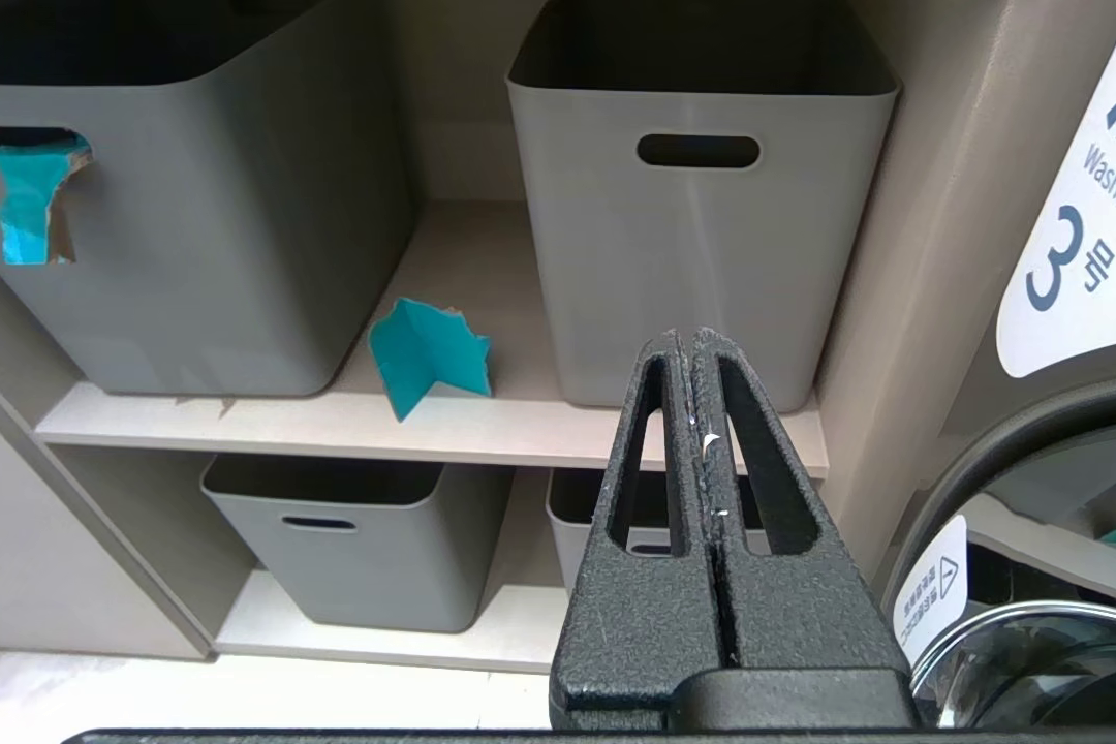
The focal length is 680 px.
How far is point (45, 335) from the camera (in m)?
0.62
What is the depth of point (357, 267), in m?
0.69
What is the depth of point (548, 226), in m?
0.49
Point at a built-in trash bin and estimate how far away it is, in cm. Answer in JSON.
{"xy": [370, 530], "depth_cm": 71.3}
